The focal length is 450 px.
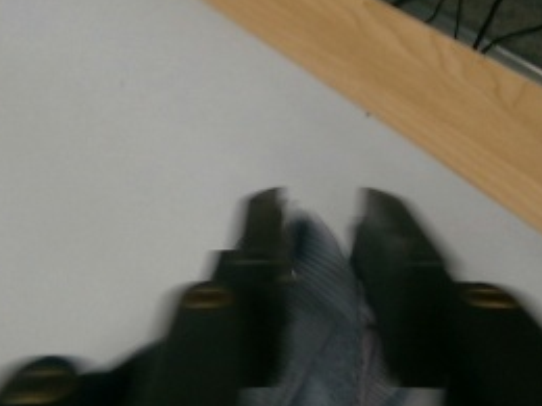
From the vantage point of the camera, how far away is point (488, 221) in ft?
0.689

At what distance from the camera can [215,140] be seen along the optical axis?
0.252m

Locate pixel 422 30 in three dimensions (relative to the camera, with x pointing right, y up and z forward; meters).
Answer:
(0.101, 0.116, 0.302)

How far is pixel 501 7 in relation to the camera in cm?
118.6

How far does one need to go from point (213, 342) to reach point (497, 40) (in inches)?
50.51

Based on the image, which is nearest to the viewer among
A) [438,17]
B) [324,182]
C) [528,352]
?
[528,352]

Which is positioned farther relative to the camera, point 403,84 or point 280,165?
point 403,84

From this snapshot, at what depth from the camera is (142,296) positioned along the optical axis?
0.210 meters

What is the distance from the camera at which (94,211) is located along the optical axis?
238mm

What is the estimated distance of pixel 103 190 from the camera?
0.799 ft

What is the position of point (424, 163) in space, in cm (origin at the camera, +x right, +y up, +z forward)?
(7.8, 2.0, 23.0)

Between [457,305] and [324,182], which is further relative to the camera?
[324,182]

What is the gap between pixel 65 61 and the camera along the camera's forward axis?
0.298m

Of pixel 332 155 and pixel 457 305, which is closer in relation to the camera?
pixel 457 305

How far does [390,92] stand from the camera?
276 millimetres

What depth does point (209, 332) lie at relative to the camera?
6.6cm

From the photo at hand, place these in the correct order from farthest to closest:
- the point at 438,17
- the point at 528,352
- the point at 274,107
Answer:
the point at 438,17
the point at 274,107
the point at 528,352

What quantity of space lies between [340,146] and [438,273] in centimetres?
16.7

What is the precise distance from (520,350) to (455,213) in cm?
16.3

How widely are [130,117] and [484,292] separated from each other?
9.31 inches

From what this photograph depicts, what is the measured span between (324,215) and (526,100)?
148 millimetres

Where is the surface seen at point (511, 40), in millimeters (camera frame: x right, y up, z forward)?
(603, 407, 1122)

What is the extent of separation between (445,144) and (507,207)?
4.8 cm
